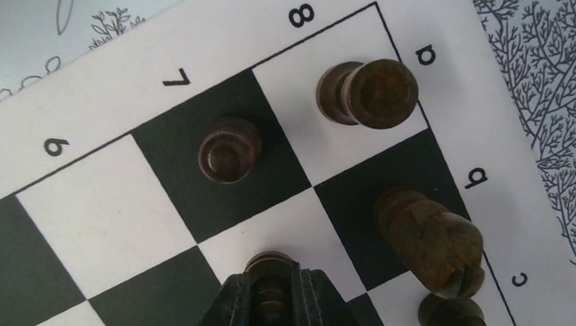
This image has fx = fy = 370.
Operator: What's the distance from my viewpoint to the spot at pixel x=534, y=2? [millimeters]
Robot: 102 mm
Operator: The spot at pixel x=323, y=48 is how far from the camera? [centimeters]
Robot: 9.8 cm
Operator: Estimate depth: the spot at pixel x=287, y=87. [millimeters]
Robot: 99 mm
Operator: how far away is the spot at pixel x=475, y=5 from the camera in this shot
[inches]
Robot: 4.0 in
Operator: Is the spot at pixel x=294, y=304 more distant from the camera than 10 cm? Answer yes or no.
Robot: No
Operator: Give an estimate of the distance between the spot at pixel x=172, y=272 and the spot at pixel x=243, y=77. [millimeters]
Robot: 59 mm
